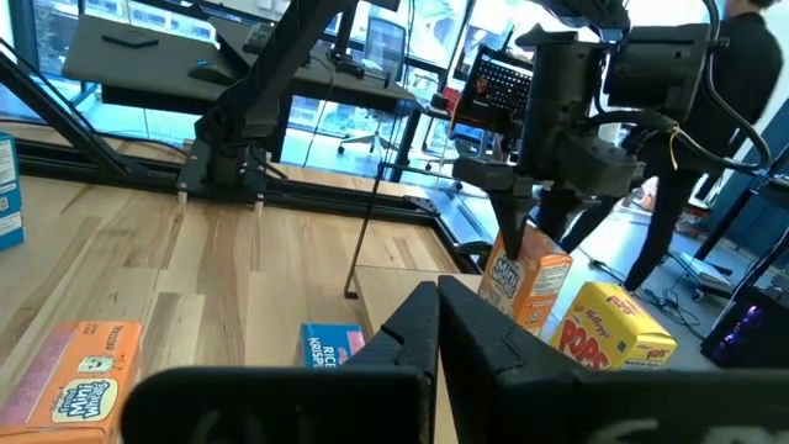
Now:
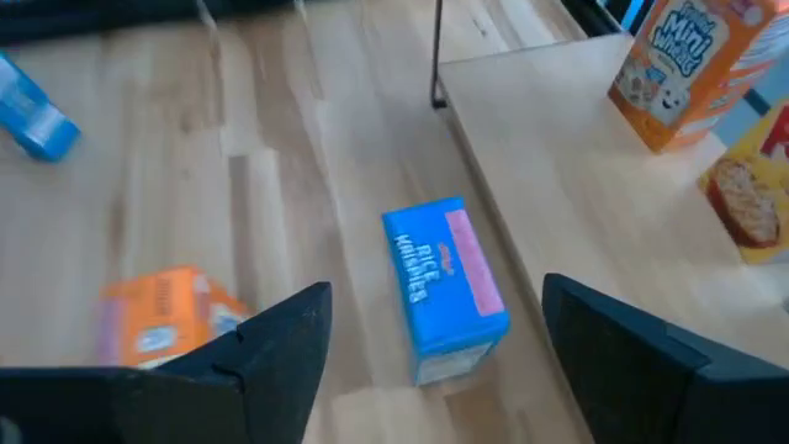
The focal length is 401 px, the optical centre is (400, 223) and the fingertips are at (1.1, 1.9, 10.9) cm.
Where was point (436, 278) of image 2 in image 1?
[333, 368]
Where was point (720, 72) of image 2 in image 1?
[525, 296]
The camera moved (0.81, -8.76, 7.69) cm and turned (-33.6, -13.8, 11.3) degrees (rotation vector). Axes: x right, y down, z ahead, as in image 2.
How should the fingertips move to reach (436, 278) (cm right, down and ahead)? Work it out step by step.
Same point in image 1: (333, 368)
Lens distortion: small
Corrected for the turn = (333, 368) rotated by (33.6, 13.8, -11.3) degrees = (438, 126)
Shift in y = 126 - 278 = -152 px
Pixels from centre = 126 - 223 = -97 px
Depth = (focal length * move down - pixels from centre * move ahead) / shift = (401 * (-8.76) - (-97) * 7.69) / (-152) = (-3512.76 - (-745.93)) / (-152) = -2766.83 / (-152) = 18.2 cm
Right of the camera = (x - centre x) * depth / focal length = (436 - 400) * 18.2 / 401 = 1.6 cm
Down from the camera = (y - centre y) * depth / focal length = (278 - 223) * 18.2 / 401 = 2.5 cm
From the fingertips = (right, down, depth) - fingertips = (1.6, 2.5, 18.2) - (1.1, 1.9, 10.9) = (0.5, 0.6, 7.3) cm
Between the fingers? no
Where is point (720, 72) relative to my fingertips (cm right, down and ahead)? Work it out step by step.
Same point in image 1: (525, 296)
Lens distortion: small
Corrected for the turn = (525, 296) rotated by (33.6, 13.8, -11.3) degrees = (652, -1)
Shift in y = -1 - 72 = -73 px
Pixels from centre = -1 - 223 = -224 px
Depth = (focal length * move down - pixels from centre * move ahead) / shift = (401 * (-8.76) - (-224) * 7.69) / (-73) = (-3512.76 - (-1722.56)) / (-73) = -1790.2 / (-73) = 24.5 cm
Right of the camera: about 19.8 cm
Down from the camera: about -9.4 cm
From the fingertips = (right, down, depth) - fingertips = (19.8, -9.4, 24.5) - (1.1, 1.9, 10.9) = (18.7, -11.3, 13.6) cm
Between the fingers? no
